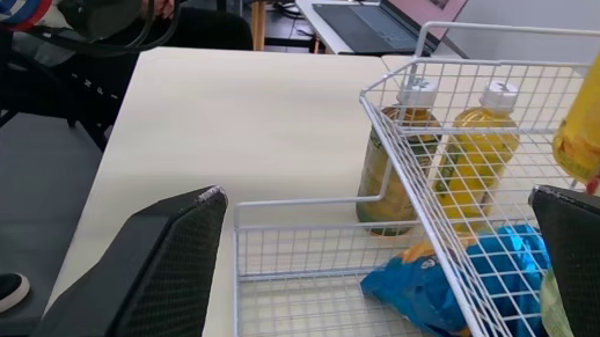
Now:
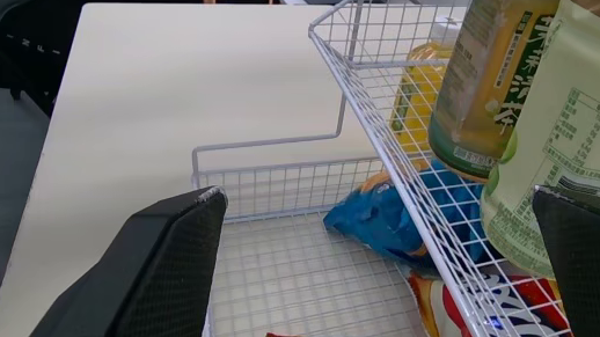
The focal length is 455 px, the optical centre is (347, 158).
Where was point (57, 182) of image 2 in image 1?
[101, 225]
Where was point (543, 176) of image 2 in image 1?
out of view
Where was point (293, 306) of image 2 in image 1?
out of view
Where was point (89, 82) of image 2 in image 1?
[141, 125]
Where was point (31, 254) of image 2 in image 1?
hidden
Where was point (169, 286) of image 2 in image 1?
on the gripper
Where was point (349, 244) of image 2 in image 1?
[386, 312]
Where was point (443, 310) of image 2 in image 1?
out of view
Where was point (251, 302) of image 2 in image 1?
out of view
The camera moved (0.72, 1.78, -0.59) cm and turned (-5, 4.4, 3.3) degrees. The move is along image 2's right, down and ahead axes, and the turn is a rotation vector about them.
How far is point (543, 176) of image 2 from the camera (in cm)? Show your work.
In image 1: out of view, so can't triangulate
Depth by eye: about 16.7 cm
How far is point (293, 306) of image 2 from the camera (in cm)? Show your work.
In image 1: out of view, so can't triangulate
Depth by eye: about 32.4 cm
